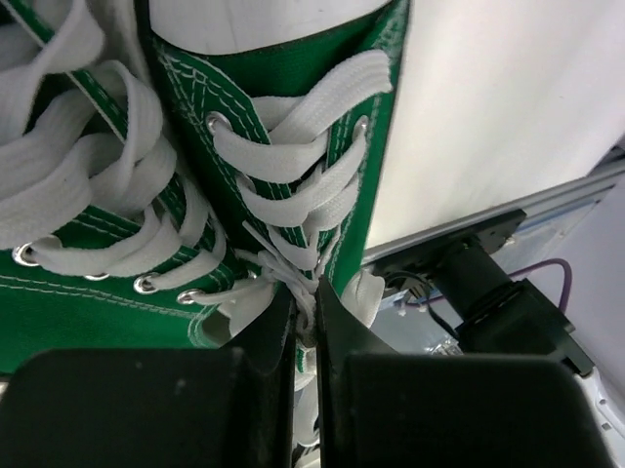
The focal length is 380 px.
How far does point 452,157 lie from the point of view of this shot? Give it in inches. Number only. 11.0
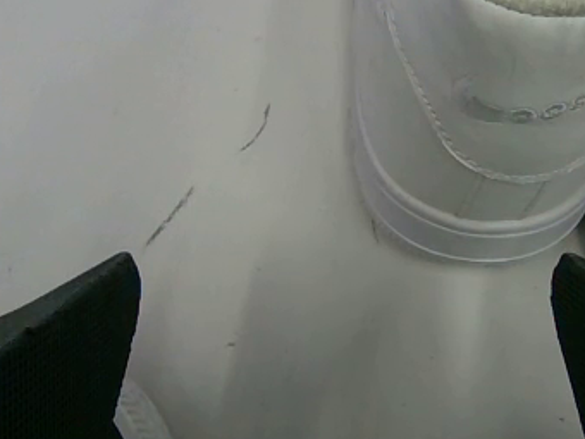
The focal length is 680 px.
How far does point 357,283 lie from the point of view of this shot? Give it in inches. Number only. 8.0
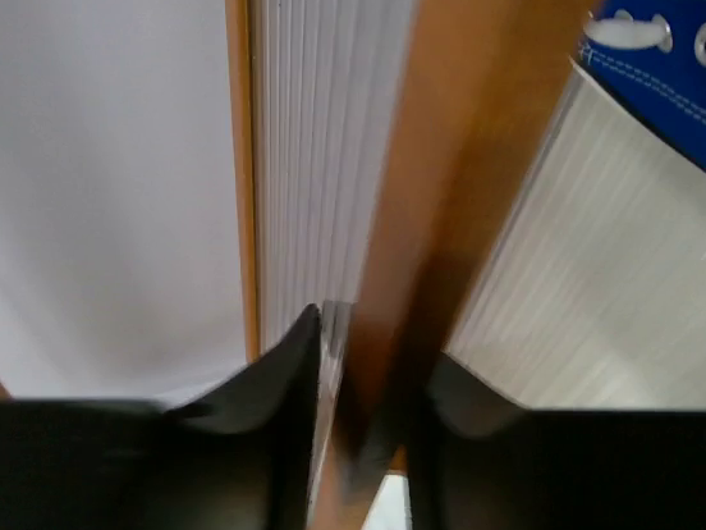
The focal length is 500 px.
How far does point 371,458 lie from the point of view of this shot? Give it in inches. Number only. 4.3
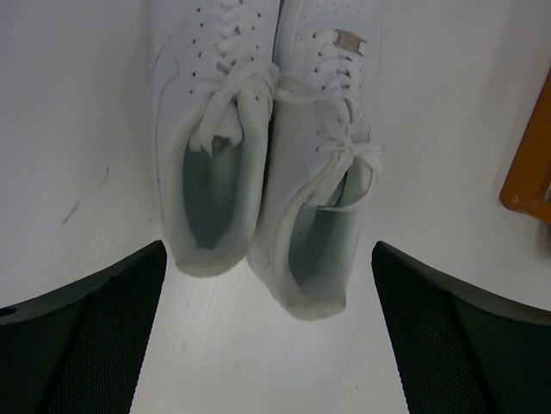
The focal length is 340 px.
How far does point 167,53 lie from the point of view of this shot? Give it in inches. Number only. 8.9
